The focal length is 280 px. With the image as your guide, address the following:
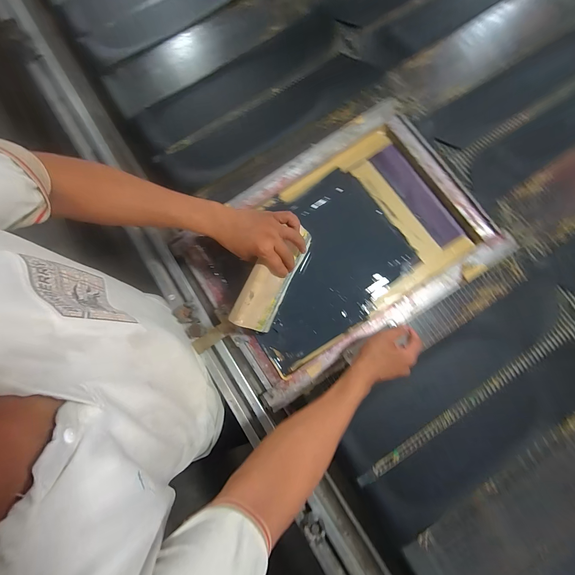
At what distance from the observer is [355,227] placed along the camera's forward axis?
592 mm

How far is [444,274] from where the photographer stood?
537 millimetres

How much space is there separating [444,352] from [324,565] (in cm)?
42.8

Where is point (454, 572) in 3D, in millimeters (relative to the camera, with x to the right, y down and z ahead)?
(289, 491, 475)

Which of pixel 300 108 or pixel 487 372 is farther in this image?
pixel 300 108

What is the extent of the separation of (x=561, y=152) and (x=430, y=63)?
364mm

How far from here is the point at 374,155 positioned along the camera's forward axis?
0.60m

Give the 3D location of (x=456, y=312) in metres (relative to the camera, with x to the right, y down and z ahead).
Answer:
(0.347, 0.051, 0.566)

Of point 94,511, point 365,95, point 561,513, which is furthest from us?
point 365,95

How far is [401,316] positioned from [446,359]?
12.3 centimetres

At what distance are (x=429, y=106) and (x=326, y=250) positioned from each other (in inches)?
17.12

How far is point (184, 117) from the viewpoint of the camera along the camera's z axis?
65.3 centimetres

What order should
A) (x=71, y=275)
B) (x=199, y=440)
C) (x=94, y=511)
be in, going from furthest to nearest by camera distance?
1. (x=199, y=440)
2. (x=71, y=275)
3. (x=94, y=511)

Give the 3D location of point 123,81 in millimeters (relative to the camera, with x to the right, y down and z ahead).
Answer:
(-399, -501, 669)

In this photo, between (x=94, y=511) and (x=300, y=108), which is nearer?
(x=94, y=511)

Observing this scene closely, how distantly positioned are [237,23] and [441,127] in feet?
1.89

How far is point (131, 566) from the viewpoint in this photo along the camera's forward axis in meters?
0.18

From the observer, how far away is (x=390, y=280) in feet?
1.86

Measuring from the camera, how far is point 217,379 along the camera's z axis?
52.3 cm

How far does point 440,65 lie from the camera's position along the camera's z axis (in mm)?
678

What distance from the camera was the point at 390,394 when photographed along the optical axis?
51.8cm

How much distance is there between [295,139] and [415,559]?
86.7 centimetres

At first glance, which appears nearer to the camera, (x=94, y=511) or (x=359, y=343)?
(x=94, y=511)
